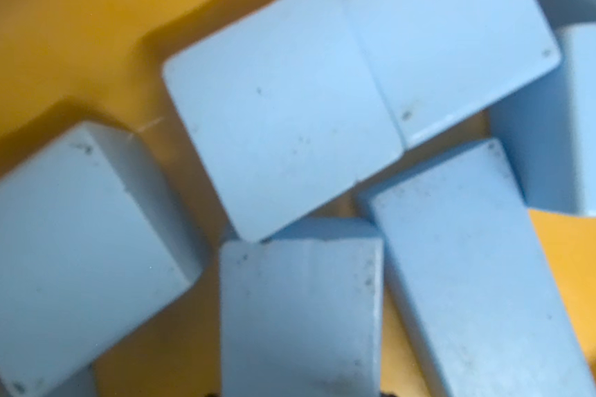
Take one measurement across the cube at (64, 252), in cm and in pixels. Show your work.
Physical size ≈ 2.8 cm
Edges: (8, 174), (124, 335)
Apparent size = √((124 - 8)² + (335 - 174)²) = 198 px
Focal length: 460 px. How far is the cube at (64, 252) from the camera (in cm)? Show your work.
Distance from the camera = focal length · physical size / apparent size = 460 · 2.8 / 198 = 6.5 cm
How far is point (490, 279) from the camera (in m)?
0.088
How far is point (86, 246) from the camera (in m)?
0.069
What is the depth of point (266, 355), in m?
0.080
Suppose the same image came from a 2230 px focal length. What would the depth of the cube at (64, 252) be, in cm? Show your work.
Distance from the camera = focal length · physical size / apparent size = 2230 · 2.8 / 198 = 31.5 cm
